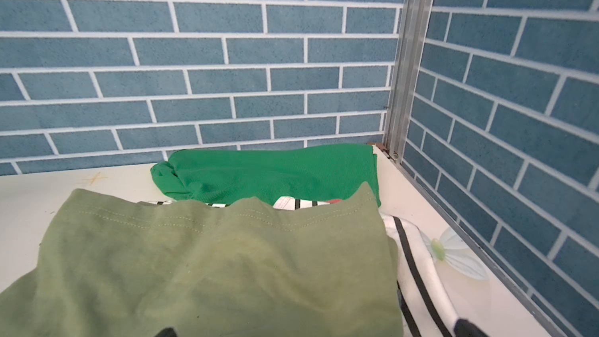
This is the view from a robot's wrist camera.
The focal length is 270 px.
left/right distance from the fingertips to the olive cloth at pixel 270,287
Give it in inches.
1.1 to the left

Is the olive cloth at pixel 270,287 still farther away than 4 in along the line the tool tip is pointing?
No.

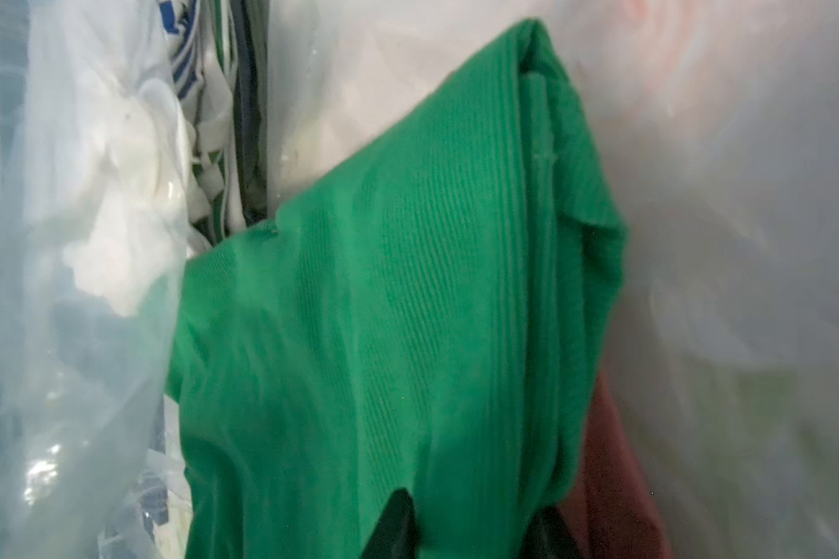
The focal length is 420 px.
left/right distance from the fingertips to the green garment at pixel 392,326
Give it in inches.
0.7 to the left

Is the green garment at pixel 392,326 still farther away than 2 in along the line the tool tip is pointing?
No.

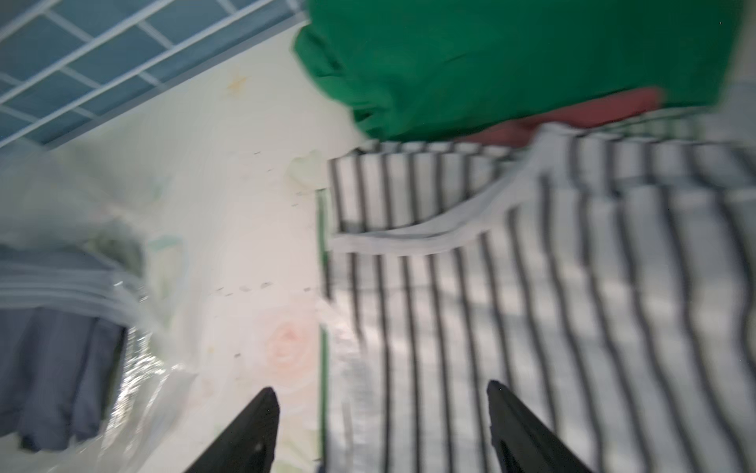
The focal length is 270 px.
left/right distance from the fingertips to the striped garment at pixel 571,284
Give it in inches.
4.8 to the right

Is the red cloth at pixel 620,105 still farther away than 3 in along the line the tool tip is pointing?
Yes.

